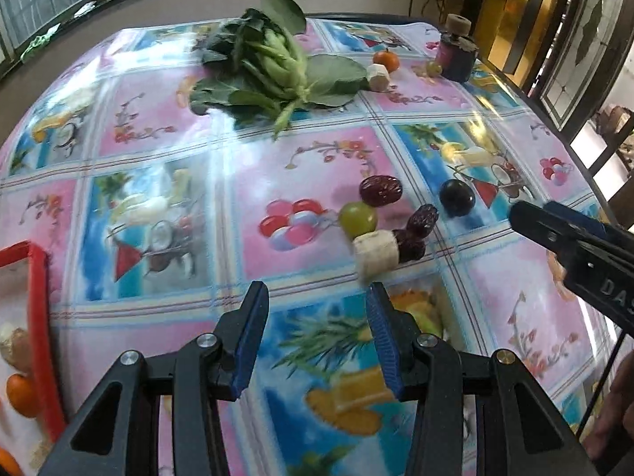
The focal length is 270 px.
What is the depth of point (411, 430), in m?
0.11
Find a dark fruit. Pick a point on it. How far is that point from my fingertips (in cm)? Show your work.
Where the fingertips would meet: at (316, 288), depth ≈ 13.1 cm
Dark fruit: at (377, 190), depth ≈ 17.5 cm
Forward = object depth - fingertip depth = 17.5 - 13.1 = 4.4 cm
Right of the fingertips ≈ 4.0 cm
Down from the fingertips ≈ -5.2 cm
Total distance = √(forward² + right² + down²) = √(4.4² + 4.0² + (-5.2)²) = 7.9 cm
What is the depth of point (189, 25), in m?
0.30
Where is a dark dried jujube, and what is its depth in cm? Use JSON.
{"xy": [412, 249], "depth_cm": 15.6}
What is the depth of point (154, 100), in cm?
23.2
